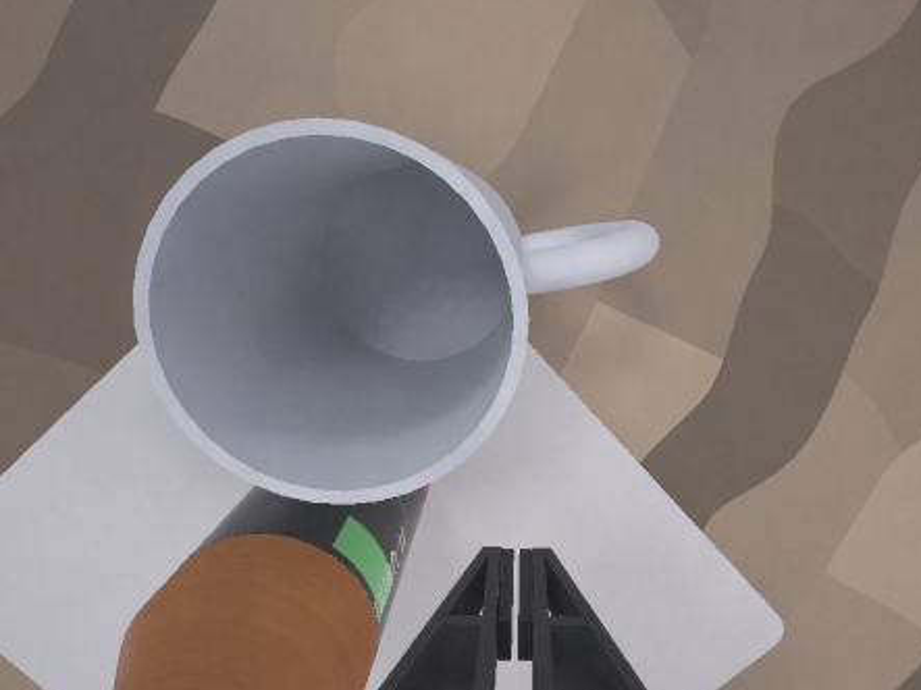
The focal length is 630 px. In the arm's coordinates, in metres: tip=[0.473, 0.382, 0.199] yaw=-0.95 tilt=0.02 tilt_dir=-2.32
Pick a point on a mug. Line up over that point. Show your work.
Mug: at (348, 306)
Going straight down, the gripper lands at: (519, 362)
Gap right in the image ≈ -0.064 m
Gap up in the image ≈ 0.021 m
Image right, in the arm's axes = (cos(yaw), sin(yaw)) = (cos(-0.95), sin(-0.95)) = (0.582, -0.813)
Image up, in the arm's axes = (-sin(yaw), cos(yaw)) = (0.813, 0.582)
Move = gap right × image right + gap up × image up = -0.064 × (0.582, -0.813) + 0.021 × (0.813, 0.582) = (-0.020, 0.064) m
New position = tip + move = (0.473, 0.382) + (-0.020, 0.064) = (0.453, 0.446) m
Length of the move = √((-0.020)² + 0.064²) = 0.067 m
Already lined up (within 0.02 m)? 0.067 ≥ 0.02, so no
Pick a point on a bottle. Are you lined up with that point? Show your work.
Bottle: at (269, 616)
Going straight down, the gripper lands at: (519, 362)
Gap right in the image ≈ -0.052 m
Gap up in the image ≈ -0.027 m
Image right, in the arm's axes = (cos(yaw), sin(yaw)) = (cos(-0.95), sin(-0.95)) = (0.582, -0.813)
Image up, in the arm's axes = (-sin(yaw), cos(yaw)) = (0.813, 0.582)
Move = gap right × image right + gap up × image up = -0.052 × (0.582, -0.813) + (-0.027) × (0.813, 0.582) = (-0.052, 0.027) m
New position = tip + move = (0.473, 0.382) + (-0.052, 0.027) = (0.421, 0.409) m
Length of the move = √((-0.052)² + 0.027²) = 0.059 m
Lined up (within 0.02 m)? 0.059 ≥ 0.02, so no
